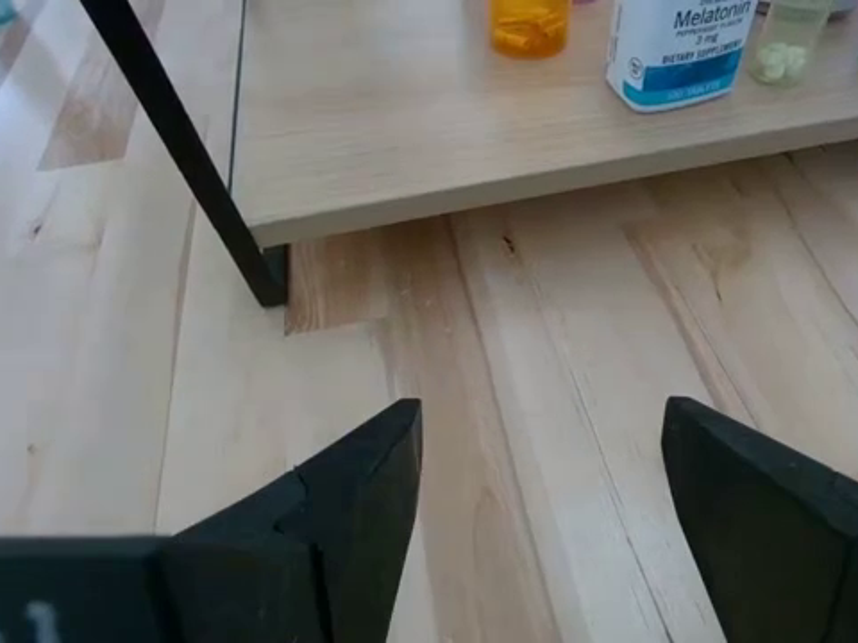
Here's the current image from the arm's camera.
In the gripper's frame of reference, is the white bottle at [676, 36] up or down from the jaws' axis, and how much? 7.9 cm up.
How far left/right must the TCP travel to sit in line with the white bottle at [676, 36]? 5.5 cm right.
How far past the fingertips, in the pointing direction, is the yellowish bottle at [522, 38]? About 20.6 cm.
